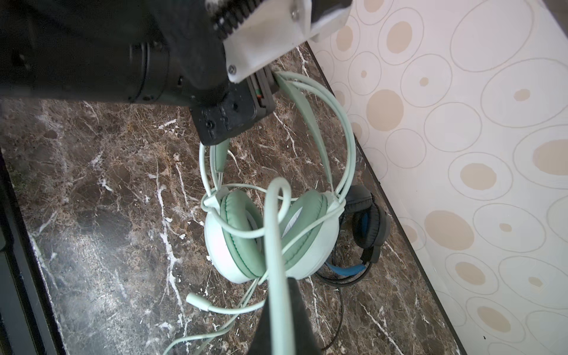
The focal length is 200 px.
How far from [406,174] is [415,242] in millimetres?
203

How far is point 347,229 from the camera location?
516 millimetres

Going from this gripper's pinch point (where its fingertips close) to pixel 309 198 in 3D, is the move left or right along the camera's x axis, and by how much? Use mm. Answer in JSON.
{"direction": "right", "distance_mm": 32}

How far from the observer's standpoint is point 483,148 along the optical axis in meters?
0.403

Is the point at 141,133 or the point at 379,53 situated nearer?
the point at 141,133

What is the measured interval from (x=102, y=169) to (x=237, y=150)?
0.249 meters

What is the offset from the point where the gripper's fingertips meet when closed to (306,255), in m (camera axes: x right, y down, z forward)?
(0.025, 0.030, 0.120)

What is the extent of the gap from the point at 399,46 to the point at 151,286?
0.690 meters

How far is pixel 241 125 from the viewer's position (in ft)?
0.501

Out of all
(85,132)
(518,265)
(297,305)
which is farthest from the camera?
(518,265)

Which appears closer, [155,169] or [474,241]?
[155,169]

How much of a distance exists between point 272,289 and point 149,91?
119mm

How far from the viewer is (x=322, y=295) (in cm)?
44.7

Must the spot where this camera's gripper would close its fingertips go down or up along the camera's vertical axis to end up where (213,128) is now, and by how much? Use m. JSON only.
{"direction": "up", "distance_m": 0.086}

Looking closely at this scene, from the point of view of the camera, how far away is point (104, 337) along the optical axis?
0.307m

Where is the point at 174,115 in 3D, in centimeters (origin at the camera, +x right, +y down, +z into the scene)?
(-23.8, -12.2, 43.3)

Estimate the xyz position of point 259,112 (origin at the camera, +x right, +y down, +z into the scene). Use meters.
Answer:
(-0.018, -0.042, 0.145)

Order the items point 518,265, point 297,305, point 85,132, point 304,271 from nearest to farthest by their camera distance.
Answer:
point 297,305
point 304,271
point 85,132
point 518,265

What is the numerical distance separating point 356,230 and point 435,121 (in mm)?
298

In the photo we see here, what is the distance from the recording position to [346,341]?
1.443 feet

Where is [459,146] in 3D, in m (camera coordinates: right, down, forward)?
(0.385, -0.058, 0.434)

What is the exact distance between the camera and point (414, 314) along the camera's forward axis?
522 mm

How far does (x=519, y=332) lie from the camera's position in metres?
0.455

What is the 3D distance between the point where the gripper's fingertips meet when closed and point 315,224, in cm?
12.1

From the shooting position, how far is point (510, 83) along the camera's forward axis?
13.54 inches

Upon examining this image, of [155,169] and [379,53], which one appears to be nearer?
[155,169]

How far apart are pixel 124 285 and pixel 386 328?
56.5cm
